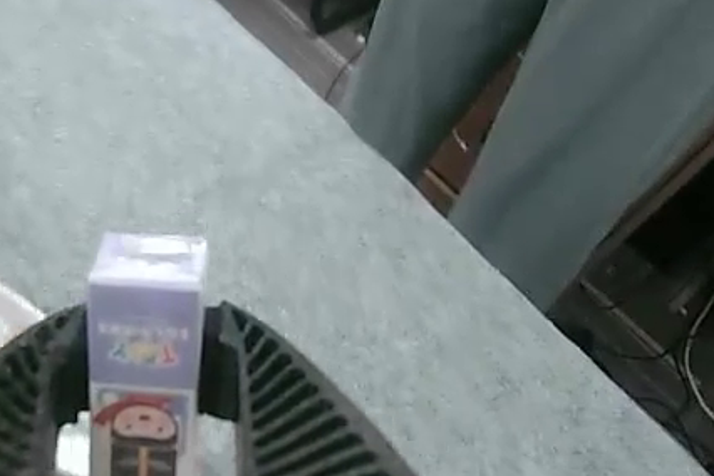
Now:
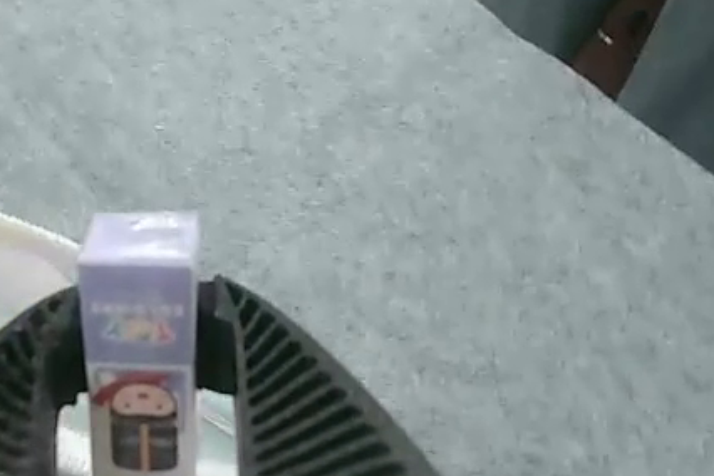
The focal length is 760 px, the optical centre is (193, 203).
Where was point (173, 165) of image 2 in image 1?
[65, 221]
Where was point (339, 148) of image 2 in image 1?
[207, 220]
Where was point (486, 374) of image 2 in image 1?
hidden
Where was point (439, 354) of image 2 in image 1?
hidden
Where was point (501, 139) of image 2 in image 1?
[339, 225]
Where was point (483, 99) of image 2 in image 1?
[329, 190]
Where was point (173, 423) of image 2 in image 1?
moved
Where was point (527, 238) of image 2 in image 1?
[348, 308]
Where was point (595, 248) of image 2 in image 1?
[401, 320]
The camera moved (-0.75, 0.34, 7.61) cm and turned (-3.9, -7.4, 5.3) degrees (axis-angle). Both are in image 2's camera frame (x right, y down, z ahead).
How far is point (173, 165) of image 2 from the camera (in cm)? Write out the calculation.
Match in image 1: (65, 221)
Lens distortion: small
With the camera's turn undone = (65, 221) rotated by (3.9, 7.4, -5.3) degrees = (164, 176)
Shift in y = 176 - 165 = 11 px
Pixels from centre = 176 - 203 = -27 px
Depth = (focal length * move down - pixels from centre * move ahead) / shift = (760 * 0.34 - (-27) * 7.61) / 11 = (258.4 - (-205.47)) / 11 = 463.87 / 11 = 42.2 cm
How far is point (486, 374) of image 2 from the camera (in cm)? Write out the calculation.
Match in image 1: hidden, so can't triangulate
Depth by eye ~ 35.7 cm
